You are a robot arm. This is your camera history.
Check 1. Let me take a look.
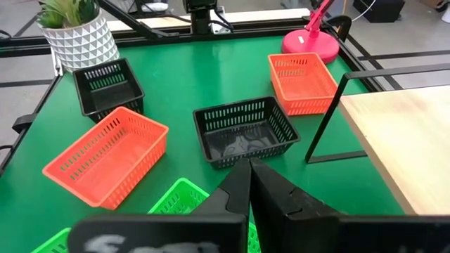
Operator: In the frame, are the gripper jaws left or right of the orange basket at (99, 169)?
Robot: right
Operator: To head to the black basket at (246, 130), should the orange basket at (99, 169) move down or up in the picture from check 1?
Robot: up
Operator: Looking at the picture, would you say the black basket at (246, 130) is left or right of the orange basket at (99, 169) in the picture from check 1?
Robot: right
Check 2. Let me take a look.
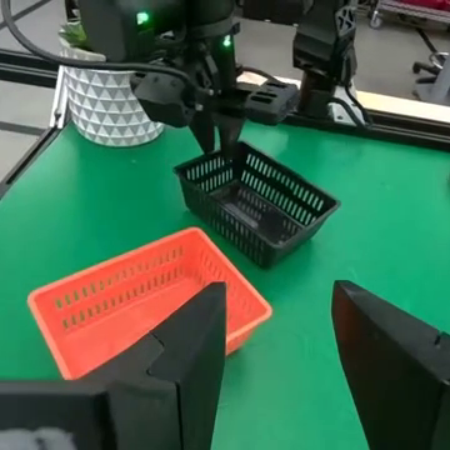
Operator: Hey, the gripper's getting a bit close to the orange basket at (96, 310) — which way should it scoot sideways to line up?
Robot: left
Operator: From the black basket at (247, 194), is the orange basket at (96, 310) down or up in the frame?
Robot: down
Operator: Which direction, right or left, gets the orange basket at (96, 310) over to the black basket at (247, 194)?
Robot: right
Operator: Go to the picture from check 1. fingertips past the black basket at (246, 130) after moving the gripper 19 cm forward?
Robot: no
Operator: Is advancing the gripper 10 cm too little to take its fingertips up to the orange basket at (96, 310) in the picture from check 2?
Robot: yes
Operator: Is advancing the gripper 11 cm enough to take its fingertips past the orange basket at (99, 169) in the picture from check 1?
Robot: no
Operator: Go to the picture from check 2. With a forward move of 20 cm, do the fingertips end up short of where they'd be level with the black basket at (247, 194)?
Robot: yes
